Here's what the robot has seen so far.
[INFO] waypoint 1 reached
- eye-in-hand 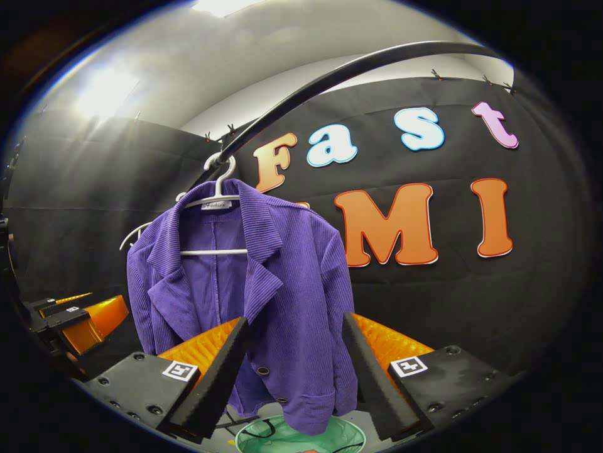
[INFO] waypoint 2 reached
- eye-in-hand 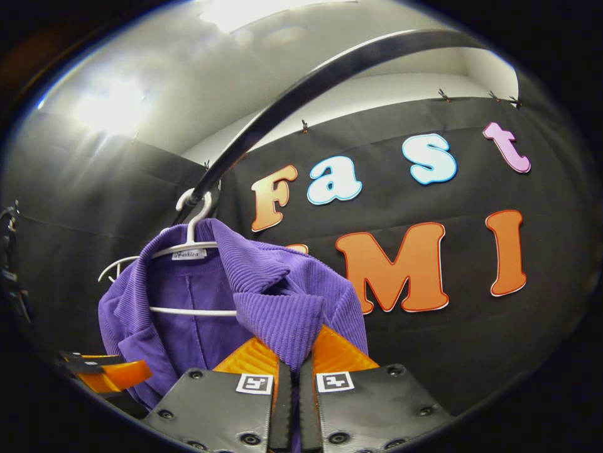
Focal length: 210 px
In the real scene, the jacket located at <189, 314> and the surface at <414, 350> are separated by 0.700 m, point to point.
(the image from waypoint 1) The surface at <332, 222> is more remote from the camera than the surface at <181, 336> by 0.579 m.
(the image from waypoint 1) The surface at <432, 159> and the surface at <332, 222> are 0.511 m apart.
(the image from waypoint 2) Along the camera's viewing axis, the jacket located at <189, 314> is 0.203 m out.
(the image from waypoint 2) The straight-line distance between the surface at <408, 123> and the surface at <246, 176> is 0.942 m.
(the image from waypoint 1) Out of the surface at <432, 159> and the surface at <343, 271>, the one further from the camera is the surface at <432, 159>.
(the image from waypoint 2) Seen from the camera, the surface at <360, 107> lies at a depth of 1.192 m.
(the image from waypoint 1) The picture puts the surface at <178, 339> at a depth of 0.258 m.
